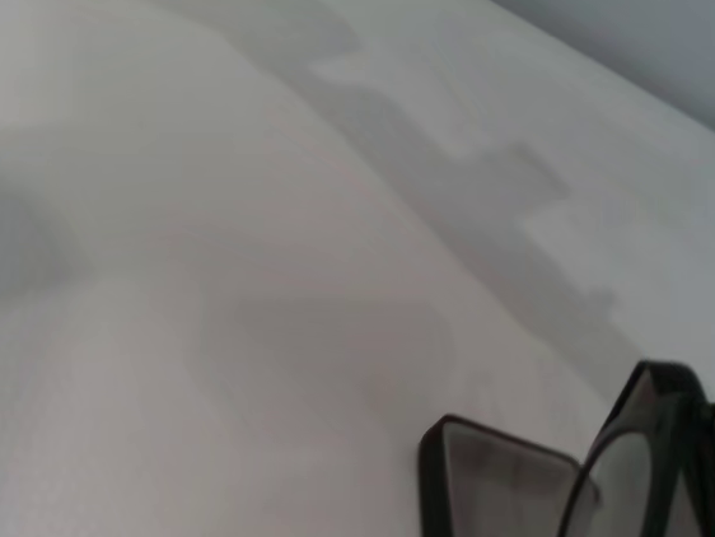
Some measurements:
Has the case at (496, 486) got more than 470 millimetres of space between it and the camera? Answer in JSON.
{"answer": false}
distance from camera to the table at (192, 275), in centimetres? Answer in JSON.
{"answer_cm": 28.3}
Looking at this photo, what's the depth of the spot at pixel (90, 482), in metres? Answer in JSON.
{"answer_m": 0.217}
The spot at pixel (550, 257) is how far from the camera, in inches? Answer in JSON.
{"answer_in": 16.5}
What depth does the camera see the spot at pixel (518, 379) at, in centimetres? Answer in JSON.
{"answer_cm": 33.8}
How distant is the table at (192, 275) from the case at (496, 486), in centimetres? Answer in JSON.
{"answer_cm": 13.2}
